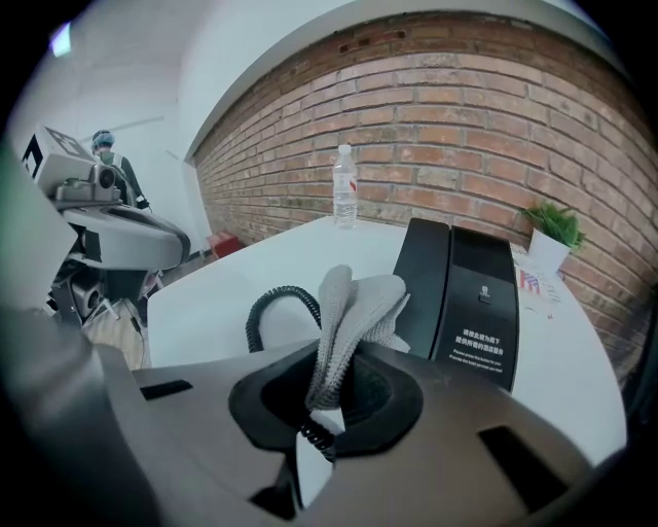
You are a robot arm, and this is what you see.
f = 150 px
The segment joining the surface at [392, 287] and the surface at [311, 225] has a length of 16.6in.
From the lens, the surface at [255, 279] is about 9.9in away.
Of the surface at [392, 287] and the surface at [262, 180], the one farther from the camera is the surface at [262, 180].
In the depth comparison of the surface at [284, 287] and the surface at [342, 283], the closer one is the surface at [342, 283].
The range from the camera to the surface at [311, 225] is 19.5in.
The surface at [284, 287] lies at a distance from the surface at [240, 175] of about 43.5in.
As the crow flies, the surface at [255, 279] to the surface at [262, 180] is 30.3in.
